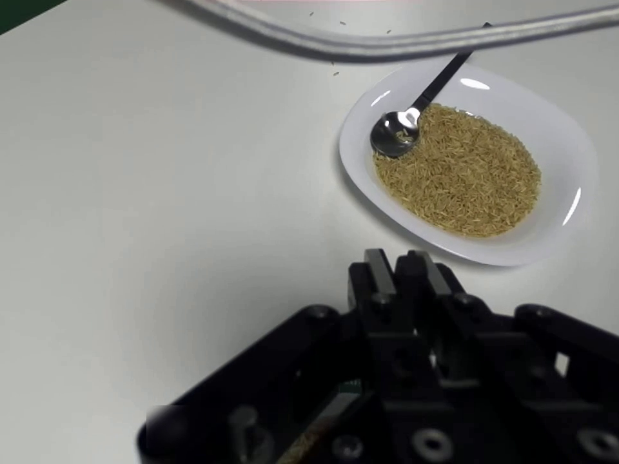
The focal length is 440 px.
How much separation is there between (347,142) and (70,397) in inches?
11.05

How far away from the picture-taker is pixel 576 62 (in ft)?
1.669

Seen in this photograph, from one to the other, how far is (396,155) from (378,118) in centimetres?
4.2

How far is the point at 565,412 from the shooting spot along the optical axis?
3.11 inches

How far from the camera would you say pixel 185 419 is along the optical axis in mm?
85

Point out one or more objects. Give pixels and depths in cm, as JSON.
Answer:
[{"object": "spoon", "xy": [432, 94], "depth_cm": 42.9}]

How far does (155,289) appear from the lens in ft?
1.089

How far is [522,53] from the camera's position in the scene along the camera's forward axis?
511 mm

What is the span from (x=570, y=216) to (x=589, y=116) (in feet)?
0.560

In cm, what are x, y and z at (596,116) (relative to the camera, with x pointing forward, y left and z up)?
(46.6, -30.5, 12.3)

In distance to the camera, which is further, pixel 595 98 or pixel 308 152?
pixel 595 98

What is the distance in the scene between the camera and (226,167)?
39.5 cm

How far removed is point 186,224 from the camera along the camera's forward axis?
36.2cm

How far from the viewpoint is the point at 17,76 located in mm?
430

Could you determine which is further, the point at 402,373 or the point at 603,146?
the point at 603,146

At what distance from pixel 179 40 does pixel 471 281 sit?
0.387m

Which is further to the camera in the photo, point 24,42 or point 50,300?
point 24,42

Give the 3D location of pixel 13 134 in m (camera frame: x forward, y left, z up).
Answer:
(0.395, 0.264, 0.087)
